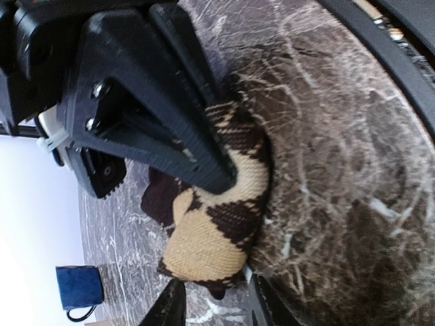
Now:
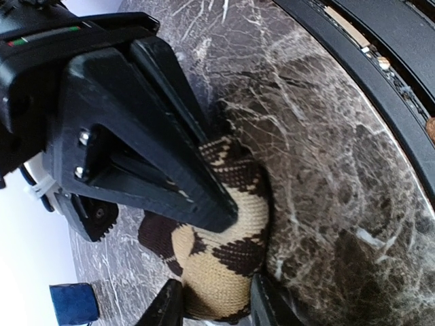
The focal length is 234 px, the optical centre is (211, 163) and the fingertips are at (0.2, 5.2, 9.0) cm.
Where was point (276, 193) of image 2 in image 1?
[287, 162]
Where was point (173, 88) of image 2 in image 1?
[186, 51]
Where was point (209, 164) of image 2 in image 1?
[214, 125]
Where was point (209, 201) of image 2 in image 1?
[209, 161]
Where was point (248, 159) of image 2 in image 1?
[253, 124]
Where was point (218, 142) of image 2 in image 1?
[224, 105]
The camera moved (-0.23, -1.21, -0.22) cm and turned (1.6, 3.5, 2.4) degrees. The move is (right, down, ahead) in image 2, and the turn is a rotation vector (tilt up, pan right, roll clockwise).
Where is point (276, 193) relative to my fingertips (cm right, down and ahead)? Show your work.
Same point in image 1: (287, 162)
Lens distortion: small
With the camera's turn undone = (287, 162) rotated by (-1.6, -3.5, -2.4) degrees = (272, 166)
Disparity in y = 166 - 193 = -27 px
Pixels from centre = 166 - 163 = 3 px
Depth = (focal length * move down - pixels from centre * move ahead) / disparity = (234 * (-1.21) - 3 * (-0.22)) / (-27) = (-283.14 - (-0.66)) / (-27) = -282.48 / (-27) = 10.5 cm
Right of the camera = (x - centre x) * depth / focal length = (276 - 211) * 10.5 / 234 = 2.9 cm
Down from the camera = (y - centre y) * depth / focal length = (193 - 163) * 10.5 / 234 = 1.3 cm
From the fingertips = (right, down, depth) - fingertips = (2.9, 1.3, 10.5) - (0.2, 5.2, 9.0) = (2.7, -3.9, 1.5) cm
Between the fingers? no
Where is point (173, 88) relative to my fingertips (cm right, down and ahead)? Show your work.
Same point in image 1: (186, 51)
Lens distortion: too large to triangulate
Estimated depth ~ 8.4 cm
Right of the camera = (x - centre x) * depth / focal length = (173 - 211) * 8.4 / 234 = -1.4 cm
Down from the camera = (y - centre y) * depth / focal length = (88 - 163) * 8.4 / 234 = -2.7 cm
From the fingertips = (right, down, depth) - fingertips = (-1.4, -2.7, 8.4) - (0.2, 5.2, 9.0) = (-1.6, -7.9, -0.6) cm
Between the fingers? no
